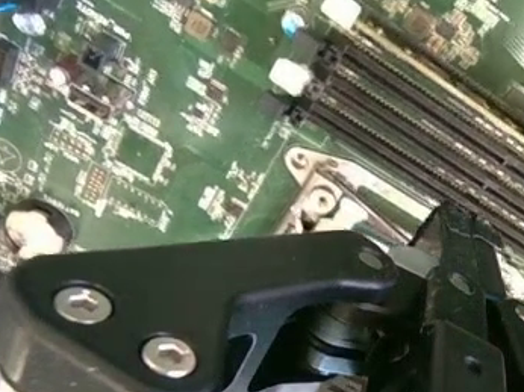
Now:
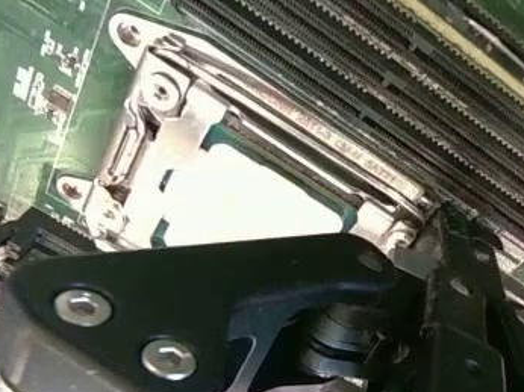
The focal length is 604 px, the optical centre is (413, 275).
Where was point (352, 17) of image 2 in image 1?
[462, 145]
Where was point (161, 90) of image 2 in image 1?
[321, 199]
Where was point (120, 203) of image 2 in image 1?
hidden
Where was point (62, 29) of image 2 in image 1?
[246, 160]
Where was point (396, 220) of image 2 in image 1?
hidden
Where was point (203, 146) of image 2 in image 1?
hidden
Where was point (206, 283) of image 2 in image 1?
on the gripper
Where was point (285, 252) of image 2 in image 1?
on the gripper
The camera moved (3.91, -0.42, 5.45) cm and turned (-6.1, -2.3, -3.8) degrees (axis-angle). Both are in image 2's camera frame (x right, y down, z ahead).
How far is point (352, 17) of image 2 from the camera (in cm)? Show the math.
Match in image 1: (462, 145)
Lens distortion: small
Corrected for the turn = (462, 145) rotated by (6.1, 2.3, 3.8) degrees = (499, 80)
Parallax in x = 499 - 352 = 147 px
Pixels from centre = 499 - 413 = 86 px
Depth = (focal length × move right - pixels from centre × move ahead) / parallax = (604 × 3.91 - 86 × 5.45) / 147 = (2361.64 - 468.7) / 147 = 1892.94 / 147 = 12.9 cm
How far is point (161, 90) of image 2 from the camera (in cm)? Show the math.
Match in image 1: (321, 199)
Lens distortion: small
Corrected for the turn = (321, 199) rotated by (6.1, 2.3, 3.8) degrees = (352, 128)
Parallax in x = 352 - 161 = 191 px
Pixels from centre = 352 - 413 = -61 px
Depth = (focal length × move right - pixels from centre × move ahead) / parallax = (604 × 3.91 - (-61) × 5.45) / 191 = (2361.64 - (-332.45)) / 191 = 2694.09 / 191 = 14.1 cm
